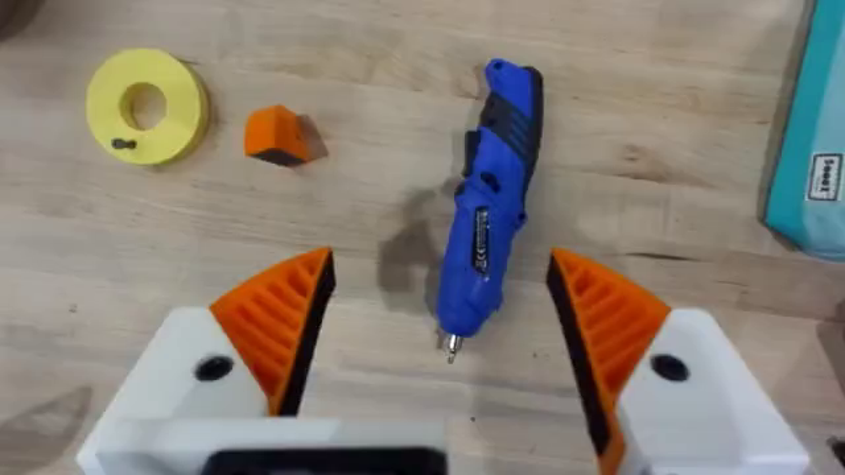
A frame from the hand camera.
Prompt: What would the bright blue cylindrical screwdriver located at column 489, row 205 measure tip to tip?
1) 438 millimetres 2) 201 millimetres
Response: 2)

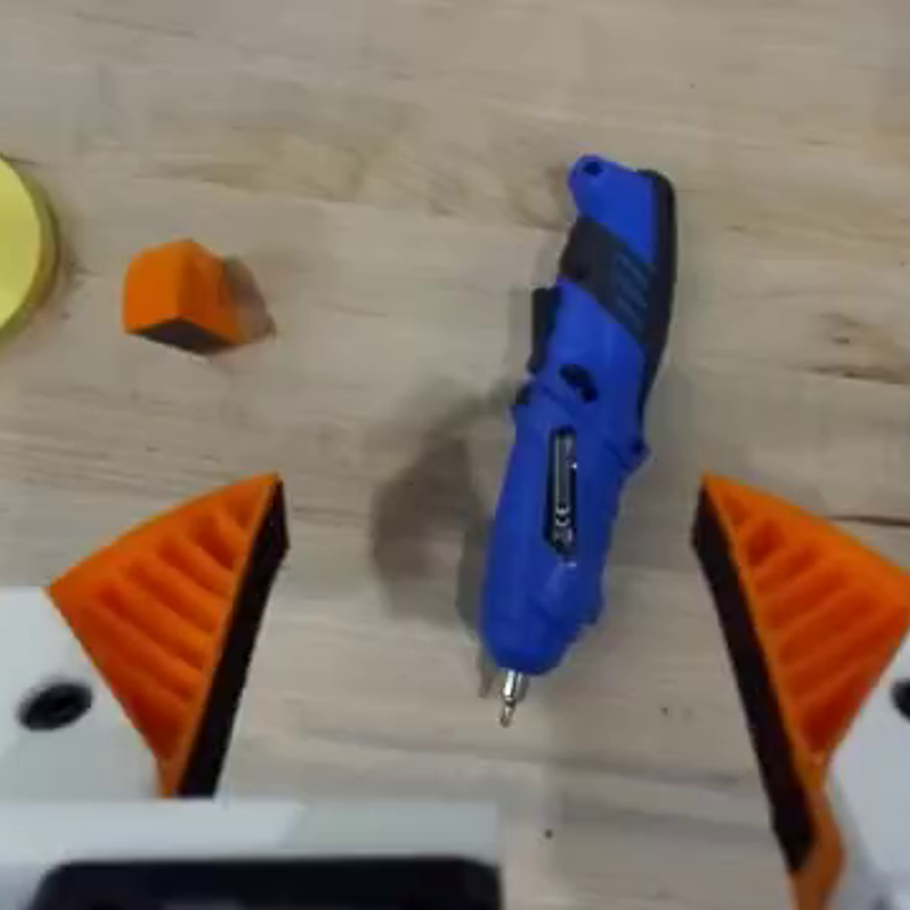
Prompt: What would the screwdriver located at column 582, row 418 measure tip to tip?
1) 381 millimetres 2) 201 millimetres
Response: 2)

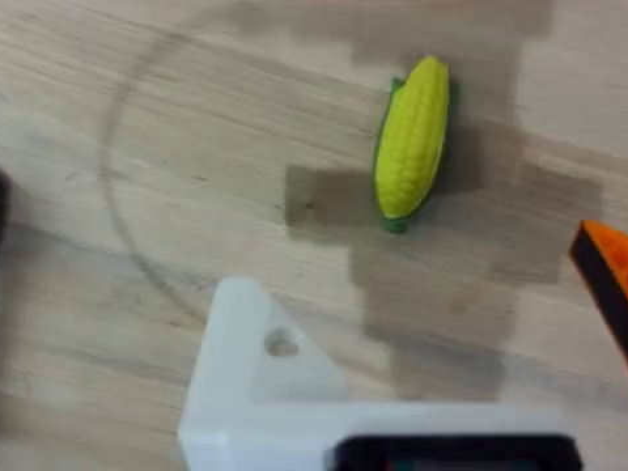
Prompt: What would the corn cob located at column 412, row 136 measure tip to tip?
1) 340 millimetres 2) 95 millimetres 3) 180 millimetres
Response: 2)

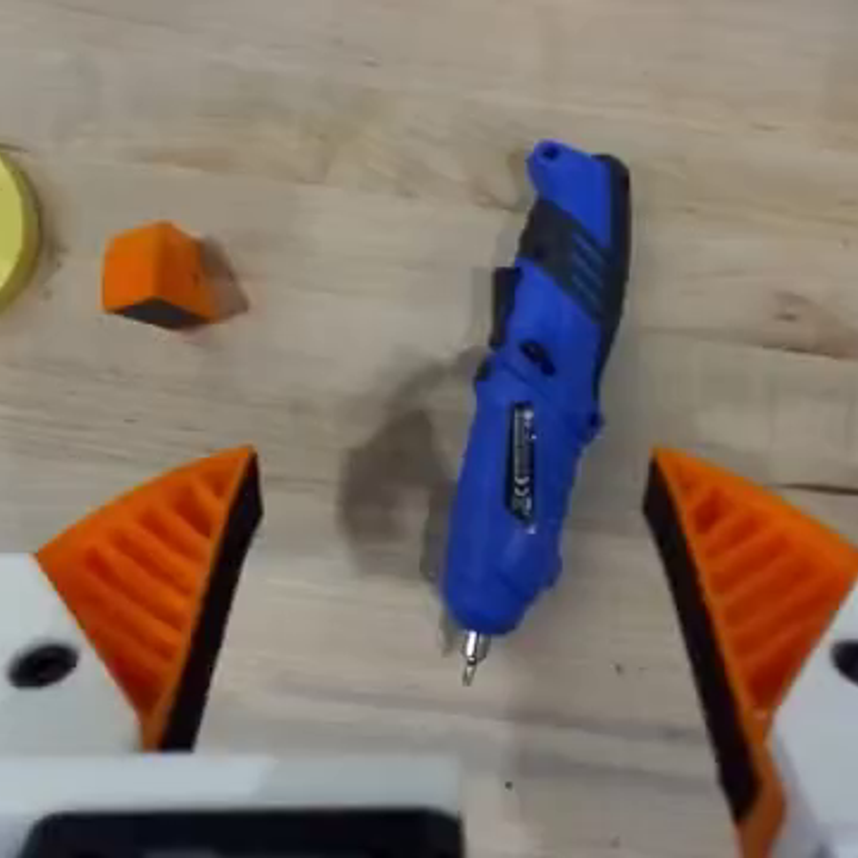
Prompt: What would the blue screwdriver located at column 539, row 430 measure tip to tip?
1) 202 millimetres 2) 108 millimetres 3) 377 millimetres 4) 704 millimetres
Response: 1)

